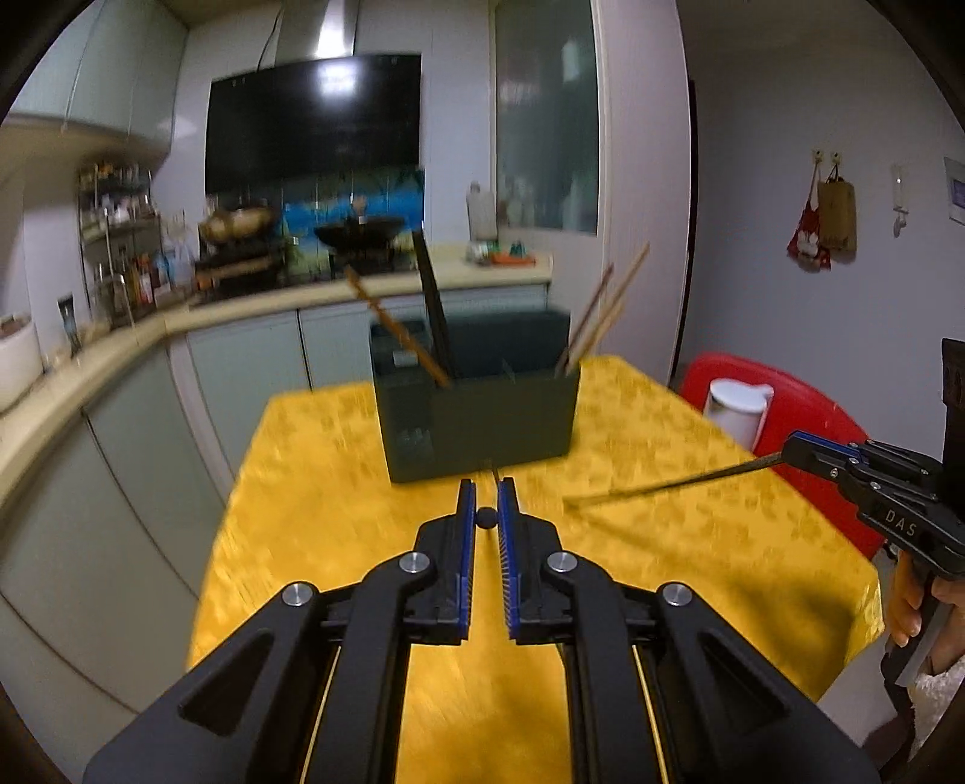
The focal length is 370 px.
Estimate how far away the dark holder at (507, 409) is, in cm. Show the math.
Real size ~ 20.5 cm
Edge pixels: (377, 404), (578, 383)
Size in pixels = sqrt((578 - 377)**2 + (404 - 383)**2) = 202 px
Distance = focal length * real size / size in pixels = 370 * 20.5 / 202 = 37.5 cm
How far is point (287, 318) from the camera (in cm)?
90.7
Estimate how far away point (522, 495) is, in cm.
37.7
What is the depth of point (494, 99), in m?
1.224
